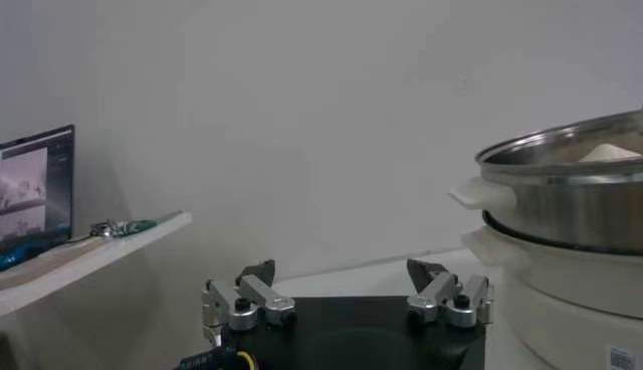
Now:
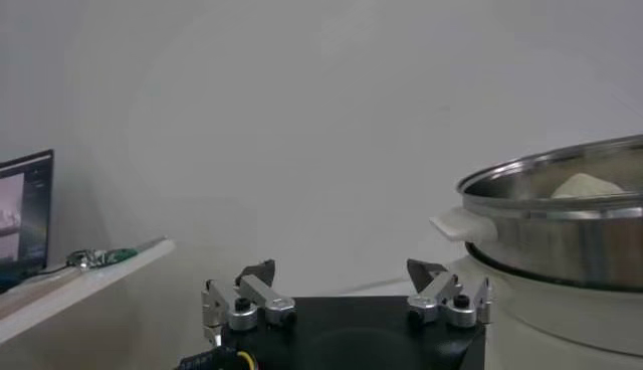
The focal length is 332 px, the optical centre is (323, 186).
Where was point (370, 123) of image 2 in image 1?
[385, 96]
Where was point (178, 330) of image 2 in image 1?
[196, 300]
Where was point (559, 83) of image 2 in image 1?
[586, 53]
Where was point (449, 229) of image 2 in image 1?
[466, 198]
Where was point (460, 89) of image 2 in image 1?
[480, 60]
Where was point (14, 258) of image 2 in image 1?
[42, 228]
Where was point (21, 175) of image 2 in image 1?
[44, 149]
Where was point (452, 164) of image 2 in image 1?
[469, 138]
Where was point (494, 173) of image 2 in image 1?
[515, 145]
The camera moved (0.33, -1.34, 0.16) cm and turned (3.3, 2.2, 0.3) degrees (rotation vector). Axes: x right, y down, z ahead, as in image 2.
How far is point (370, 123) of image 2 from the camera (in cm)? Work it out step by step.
Match in image 1: (385, 96)
Lens distortion: small
Corrected for the turn = (385, 96) rotated by (-3.3, -2.2, -0.3) degrees = (371, 116)
Parallax in y = 116 - 123 = -7 px, too small to triangulate
Depth ~ 67.2 cm
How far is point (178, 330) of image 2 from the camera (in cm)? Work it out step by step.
Match in image 1: (196, 300)
Lens distortion: small
Corrected for the turn = (196, 300) rotated by (-3.3, -2.2, -0.3) degrees = (179, 325)
Parallax in y = 325 - 330 = -5 px, too small to triangulate
Depth ~ 80.7 cm
